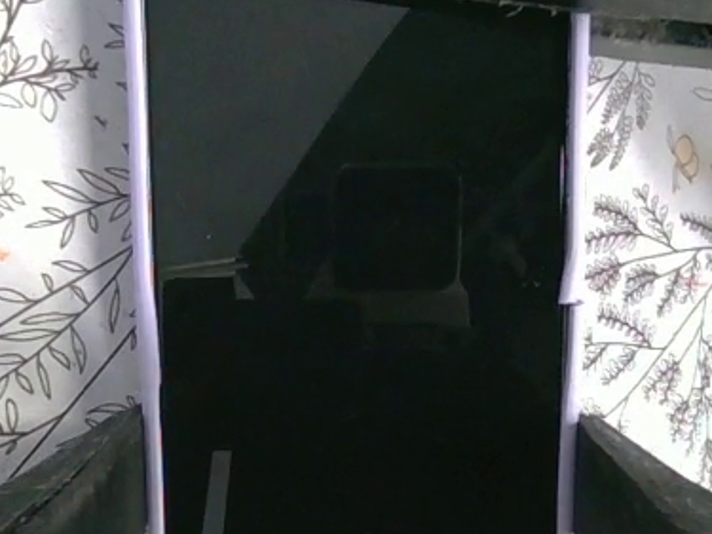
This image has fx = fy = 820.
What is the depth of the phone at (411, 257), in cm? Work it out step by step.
True span ≈ 7.1 cm
Opposite edges: (137, 257), (568, 257)
Apparent span = 568 − 137 = 431 px
Distance from the camera = focal length × true span ÷ apparent span = 820 × 7.1 ÷ 431 = 13.5 cm
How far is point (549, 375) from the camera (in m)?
0.138
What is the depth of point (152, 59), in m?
0.128
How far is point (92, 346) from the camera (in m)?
0.147
